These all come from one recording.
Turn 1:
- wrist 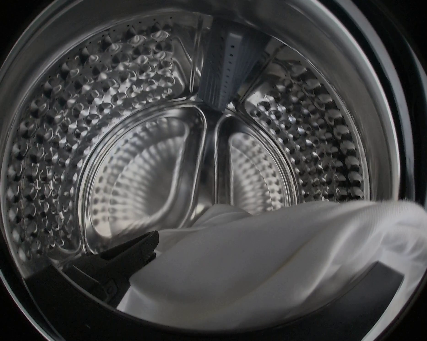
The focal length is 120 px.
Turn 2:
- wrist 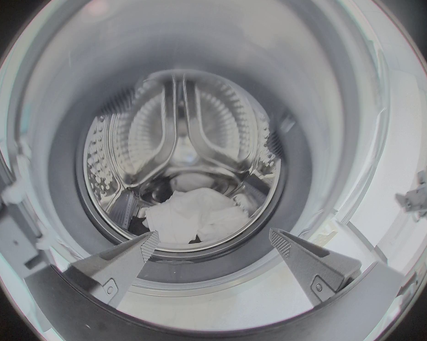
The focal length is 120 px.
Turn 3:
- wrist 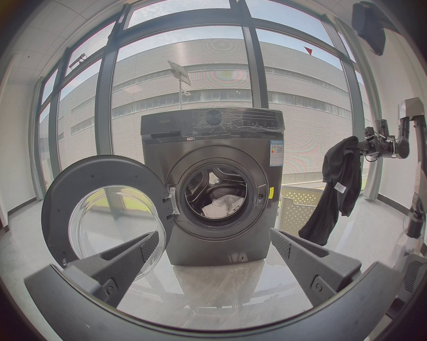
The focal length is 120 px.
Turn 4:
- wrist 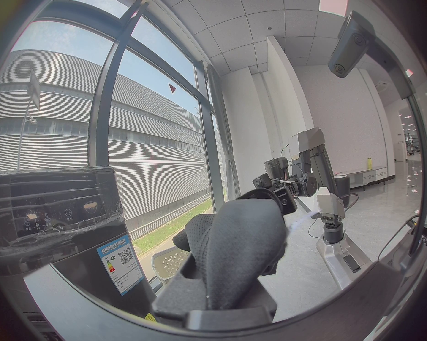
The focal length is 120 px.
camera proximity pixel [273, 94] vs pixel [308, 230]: pixel [308, 230]
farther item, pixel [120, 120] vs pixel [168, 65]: pixel [168, 65]
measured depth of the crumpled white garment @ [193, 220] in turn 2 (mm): 323
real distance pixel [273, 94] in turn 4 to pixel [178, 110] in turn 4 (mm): 2100
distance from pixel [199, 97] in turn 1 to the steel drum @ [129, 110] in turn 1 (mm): 116
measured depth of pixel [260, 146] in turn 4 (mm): 2101
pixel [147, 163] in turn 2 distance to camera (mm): 350
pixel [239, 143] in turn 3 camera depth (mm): 450
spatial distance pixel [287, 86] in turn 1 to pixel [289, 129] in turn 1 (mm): 72
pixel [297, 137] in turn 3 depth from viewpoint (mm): 927
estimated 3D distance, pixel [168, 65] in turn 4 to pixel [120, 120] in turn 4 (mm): 1016
